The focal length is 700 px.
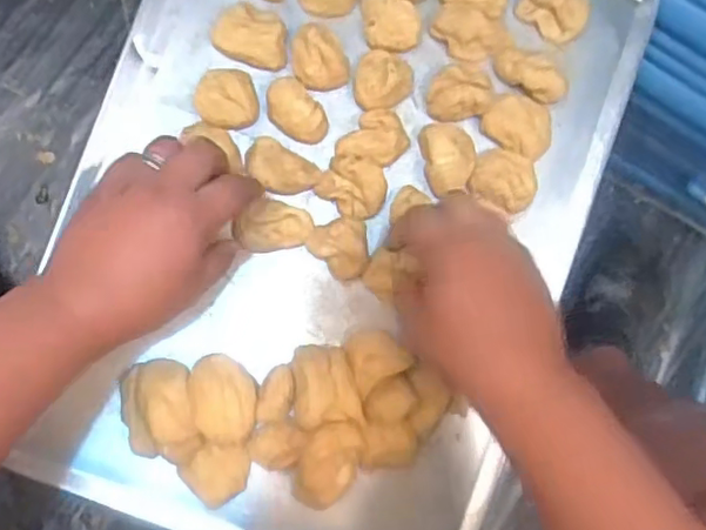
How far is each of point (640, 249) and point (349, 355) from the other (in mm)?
461

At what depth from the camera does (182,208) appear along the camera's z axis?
362mm

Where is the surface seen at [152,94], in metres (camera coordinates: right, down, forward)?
(-0.134, -0.114, 0.462)

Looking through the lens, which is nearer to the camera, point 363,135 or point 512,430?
point 512,430

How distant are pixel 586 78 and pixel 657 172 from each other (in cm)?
28.8

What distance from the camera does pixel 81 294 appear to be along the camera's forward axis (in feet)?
1.108

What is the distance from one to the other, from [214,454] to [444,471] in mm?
154

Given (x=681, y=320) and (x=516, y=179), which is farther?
(x=681, y=320)

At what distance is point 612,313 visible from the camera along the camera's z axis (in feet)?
2.511

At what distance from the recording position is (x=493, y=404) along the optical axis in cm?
34.3

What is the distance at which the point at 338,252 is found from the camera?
45.2 cm

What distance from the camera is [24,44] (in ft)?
2.516

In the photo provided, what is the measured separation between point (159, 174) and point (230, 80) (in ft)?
0.373

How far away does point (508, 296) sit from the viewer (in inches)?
14.35

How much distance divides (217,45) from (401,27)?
0.400 feet

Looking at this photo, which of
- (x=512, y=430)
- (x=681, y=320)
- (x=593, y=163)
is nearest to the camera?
(x=512, y=430)

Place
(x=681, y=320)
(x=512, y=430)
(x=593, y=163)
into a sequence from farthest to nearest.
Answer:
(x=681, y=320)
(x=593, y=163)
(x=512, y=430)

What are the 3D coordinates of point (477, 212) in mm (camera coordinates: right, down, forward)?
(66, -28, 383)

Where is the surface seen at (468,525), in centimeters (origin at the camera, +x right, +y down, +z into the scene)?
(7.6, 17.4, 46.5)

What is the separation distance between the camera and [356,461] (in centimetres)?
44.1

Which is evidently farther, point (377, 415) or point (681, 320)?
point (681, 320)

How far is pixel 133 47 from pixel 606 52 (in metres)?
0.322

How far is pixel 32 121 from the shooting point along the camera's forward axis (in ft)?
2.449
